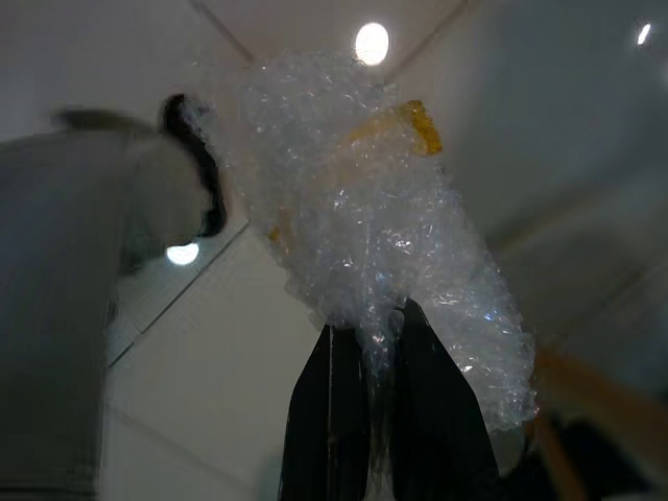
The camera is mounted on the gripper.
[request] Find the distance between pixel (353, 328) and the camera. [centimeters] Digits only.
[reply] 8.9
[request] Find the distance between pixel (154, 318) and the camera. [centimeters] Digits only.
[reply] 67.9
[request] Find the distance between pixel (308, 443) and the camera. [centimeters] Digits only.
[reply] 6.8
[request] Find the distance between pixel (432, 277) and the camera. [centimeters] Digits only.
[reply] 10.8
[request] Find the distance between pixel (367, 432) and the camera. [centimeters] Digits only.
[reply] 7.2
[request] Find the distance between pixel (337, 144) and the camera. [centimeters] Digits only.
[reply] 10.6
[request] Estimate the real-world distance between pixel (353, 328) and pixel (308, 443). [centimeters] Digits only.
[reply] 2.7
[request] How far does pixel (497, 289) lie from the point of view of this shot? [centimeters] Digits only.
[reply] 12.7
